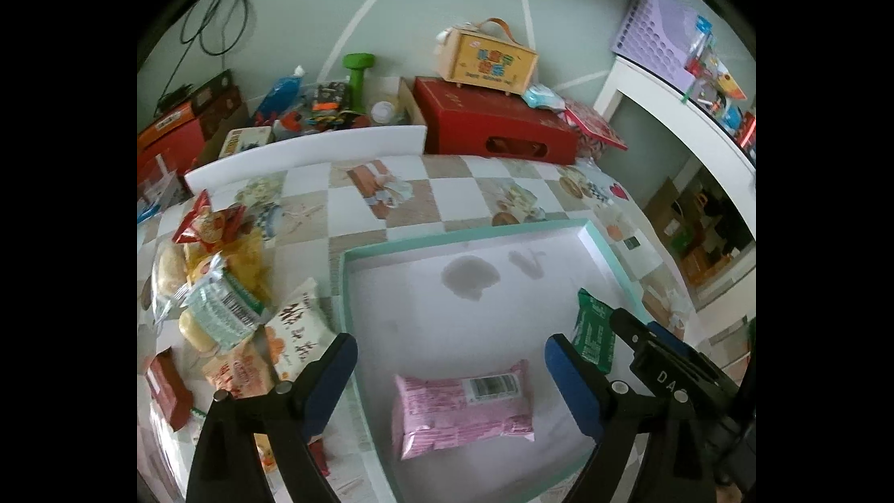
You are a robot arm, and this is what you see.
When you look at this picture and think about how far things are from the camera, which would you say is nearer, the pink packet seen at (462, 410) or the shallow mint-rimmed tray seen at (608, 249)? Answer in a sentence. Of the shallow mint-rimmed tray seen at (608, 249) and the pink packet seen at (462, 410), the one nearer the lens is the pink packet.
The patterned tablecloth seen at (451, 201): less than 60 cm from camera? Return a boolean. True
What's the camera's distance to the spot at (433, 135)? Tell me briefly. The depth of the spot at (433, 135) is 40.2 cm.
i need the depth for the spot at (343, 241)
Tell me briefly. The depth of the spot at (343, 241) is 23.3 cm.
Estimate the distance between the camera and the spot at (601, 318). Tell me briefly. The spot at (601, 318) is at a depth of 19.9 cm.
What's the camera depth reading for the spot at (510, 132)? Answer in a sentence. The spot at (510, 132) lies at roughly 42.3 cm from the camera.
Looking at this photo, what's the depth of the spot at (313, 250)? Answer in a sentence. From the viewpoint of this photo, the spot at (313, 250) is 22.1 cm away.
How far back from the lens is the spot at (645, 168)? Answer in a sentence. The estimated depth of the spot at (645, 168) from the camera is 97.8 cm.
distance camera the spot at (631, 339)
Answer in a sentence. Looking through the camera, the spot at (631, 339) is about 13.0 cm away.
